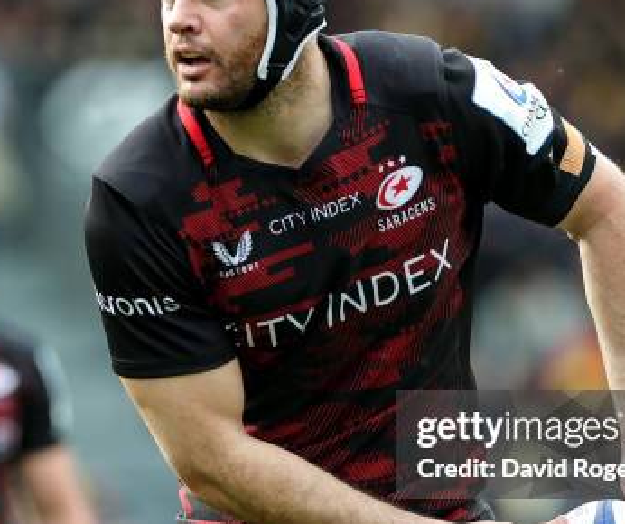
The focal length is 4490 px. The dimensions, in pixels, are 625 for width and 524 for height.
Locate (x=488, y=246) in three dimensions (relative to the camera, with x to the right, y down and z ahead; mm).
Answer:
(1117, -97, 28505)

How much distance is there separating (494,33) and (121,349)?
76.5 feet

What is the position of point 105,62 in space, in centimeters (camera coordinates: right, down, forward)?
(-142, -137, 3091)

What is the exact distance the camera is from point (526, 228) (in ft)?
90.8

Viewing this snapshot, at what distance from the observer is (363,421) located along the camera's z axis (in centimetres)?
1062

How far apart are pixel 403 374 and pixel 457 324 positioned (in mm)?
322

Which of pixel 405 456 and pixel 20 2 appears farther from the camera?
pixel 20 2

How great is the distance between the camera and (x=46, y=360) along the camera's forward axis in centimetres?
1591

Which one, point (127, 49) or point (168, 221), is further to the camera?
point (127, 49)

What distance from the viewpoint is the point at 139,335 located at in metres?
10.3

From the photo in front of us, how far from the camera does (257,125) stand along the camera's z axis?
10.4 metres

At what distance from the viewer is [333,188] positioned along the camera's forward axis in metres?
10.4

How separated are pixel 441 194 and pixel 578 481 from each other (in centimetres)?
86

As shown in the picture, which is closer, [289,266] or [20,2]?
[289,266]

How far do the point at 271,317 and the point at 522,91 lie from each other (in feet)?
2.81

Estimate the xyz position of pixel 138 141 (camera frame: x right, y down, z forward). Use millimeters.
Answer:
(-404, -278, 10407)

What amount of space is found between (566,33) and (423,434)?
937 inches

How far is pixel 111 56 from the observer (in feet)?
102

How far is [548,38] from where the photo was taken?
112ft

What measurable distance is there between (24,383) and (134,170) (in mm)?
5532

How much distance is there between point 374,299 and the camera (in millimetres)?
10539
